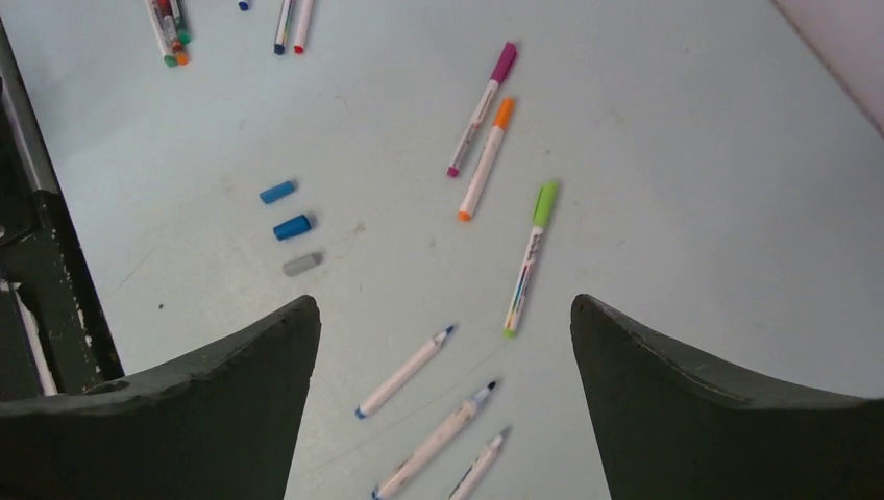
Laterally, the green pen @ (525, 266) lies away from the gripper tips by 7.0 centimetres right.
